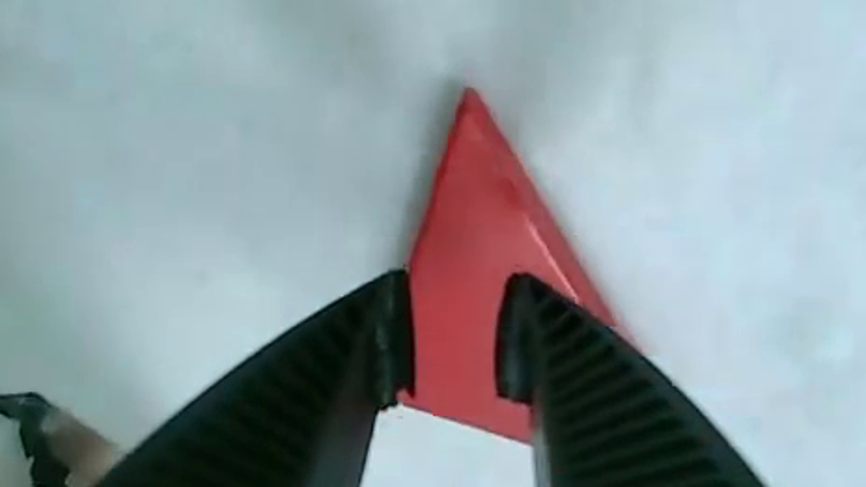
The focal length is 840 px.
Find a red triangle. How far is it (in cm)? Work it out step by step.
Location: (482, 196)
Endpoints: (417, 241), (604, 301)
Size in pixels = √((604 − 417)² + (301 − 241)²) = 196 px
True size ≈ 3.4 cm
Distance = focal length × true size / size in pixels = 840 × 3.4 / 196 = 14.6 cm
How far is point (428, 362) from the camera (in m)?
0.156
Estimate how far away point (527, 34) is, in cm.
12.4
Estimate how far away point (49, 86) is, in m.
0.145
